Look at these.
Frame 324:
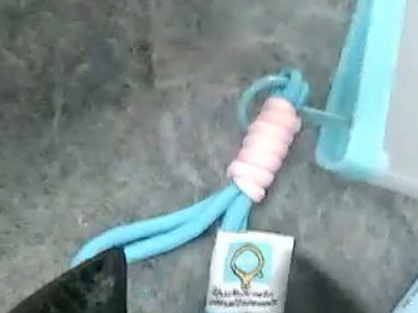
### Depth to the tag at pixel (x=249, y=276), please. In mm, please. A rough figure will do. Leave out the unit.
207

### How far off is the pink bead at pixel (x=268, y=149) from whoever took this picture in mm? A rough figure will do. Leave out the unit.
209

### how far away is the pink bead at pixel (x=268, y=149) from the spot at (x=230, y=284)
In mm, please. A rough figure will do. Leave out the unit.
49

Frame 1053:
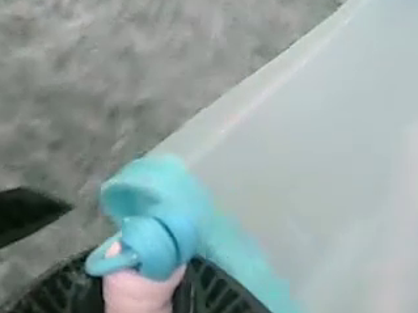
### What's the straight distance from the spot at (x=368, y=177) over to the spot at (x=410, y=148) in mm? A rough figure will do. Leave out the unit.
25

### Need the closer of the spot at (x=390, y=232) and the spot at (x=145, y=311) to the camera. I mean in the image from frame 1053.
spot at (x=145, y=311)

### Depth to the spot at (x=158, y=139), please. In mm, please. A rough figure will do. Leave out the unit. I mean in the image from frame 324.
206

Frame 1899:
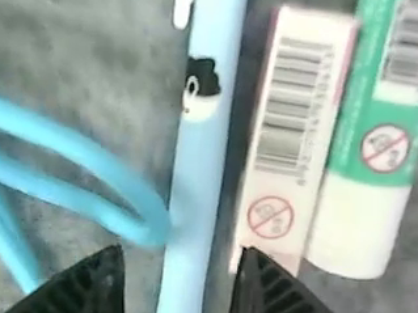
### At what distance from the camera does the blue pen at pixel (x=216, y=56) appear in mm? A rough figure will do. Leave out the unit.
131

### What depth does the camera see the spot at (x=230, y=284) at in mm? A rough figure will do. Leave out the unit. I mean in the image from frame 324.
206

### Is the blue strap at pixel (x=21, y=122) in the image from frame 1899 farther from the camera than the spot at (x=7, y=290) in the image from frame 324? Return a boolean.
false

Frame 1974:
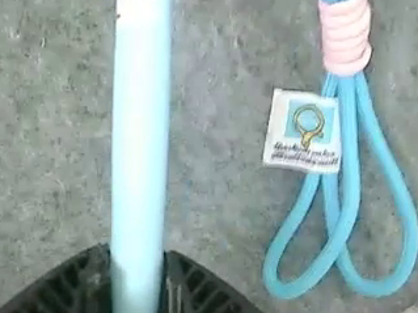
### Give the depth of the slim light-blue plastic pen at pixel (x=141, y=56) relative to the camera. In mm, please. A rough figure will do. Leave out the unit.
113

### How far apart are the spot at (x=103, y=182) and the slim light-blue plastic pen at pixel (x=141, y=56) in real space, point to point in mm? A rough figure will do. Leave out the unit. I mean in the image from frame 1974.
113

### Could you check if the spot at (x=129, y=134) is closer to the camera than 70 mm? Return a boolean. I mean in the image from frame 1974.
false

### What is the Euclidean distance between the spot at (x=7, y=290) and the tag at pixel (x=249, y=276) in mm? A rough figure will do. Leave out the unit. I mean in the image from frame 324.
82

